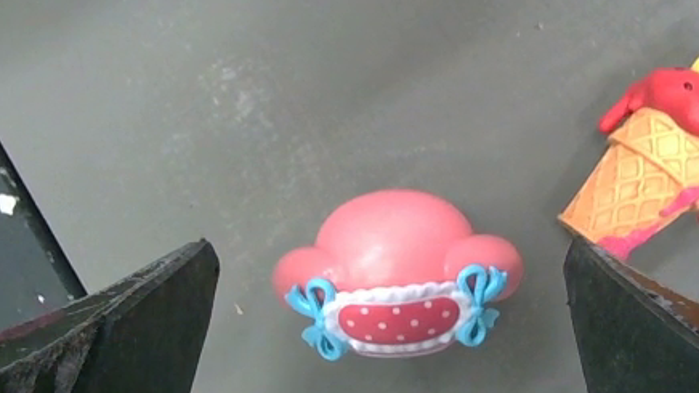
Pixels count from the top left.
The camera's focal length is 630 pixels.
Do I correct left or right to get aligned with the cone toy @ 672,167?
Answer:
Right for the cone toy @ 672,167.
how far left-right is the pink toy @ 395,283 relative to the hand
Answer:
0.1 centimetres right or so.
How far ahead of the fingertips is the cone toy @ 672,167, measured along the gripper's pointing direction?
Answer:
2.5 centimetres along the approach axis.
What's the distance from my viewpoint to the pink toy @ 395,283?
Answer:
It's roughly 13.4 centimetres from the lens.
